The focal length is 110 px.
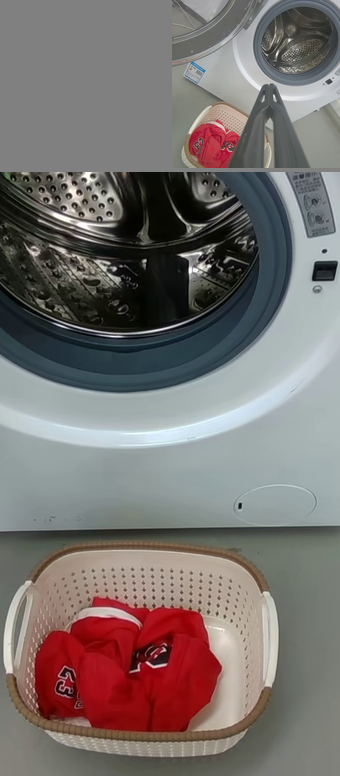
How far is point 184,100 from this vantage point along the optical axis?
561 millimetres

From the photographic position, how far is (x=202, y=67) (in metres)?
0.538

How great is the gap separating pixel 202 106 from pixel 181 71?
0.218 m

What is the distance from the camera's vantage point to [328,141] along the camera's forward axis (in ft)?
3.796

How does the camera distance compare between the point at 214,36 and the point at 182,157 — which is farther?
the point at 182,157

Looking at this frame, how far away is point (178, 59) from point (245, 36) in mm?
243

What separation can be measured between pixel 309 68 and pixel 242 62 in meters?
0.305

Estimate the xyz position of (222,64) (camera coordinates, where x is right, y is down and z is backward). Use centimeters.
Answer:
(-14.2, -8.1, -50.5)

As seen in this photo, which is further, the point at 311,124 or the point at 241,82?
the point at 311,124

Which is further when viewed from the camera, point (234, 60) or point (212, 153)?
point (234, 60)

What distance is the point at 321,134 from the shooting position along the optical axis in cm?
115.8

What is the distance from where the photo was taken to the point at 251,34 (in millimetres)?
423

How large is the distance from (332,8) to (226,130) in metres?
0.635

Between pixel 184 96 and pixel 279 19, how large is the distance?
670mm

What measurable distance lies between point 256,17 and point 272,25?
36.8 cm

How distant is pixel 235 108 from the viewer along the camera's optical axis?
51.4cm

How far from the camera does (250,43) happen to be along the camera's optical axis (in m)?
0.444

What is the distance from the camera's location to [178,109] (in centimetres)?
52.7

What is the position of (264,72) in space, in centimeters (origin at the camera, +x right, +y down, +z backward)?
(3.6, -5.0, -50.8)

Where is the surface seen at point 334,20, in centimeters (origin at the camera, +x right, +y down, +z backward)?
(25.2, -20.6, -32.9)

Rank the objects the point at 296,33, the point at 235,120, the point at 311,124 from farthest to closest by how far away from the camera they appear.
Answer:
the point at 311,124 > the point at 296,33 > the point at 235,120

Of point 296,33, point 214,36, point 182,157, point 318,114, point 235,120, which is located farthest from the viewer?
point 318,114

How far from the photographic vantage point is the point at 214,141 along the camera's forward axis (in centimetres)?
43.9
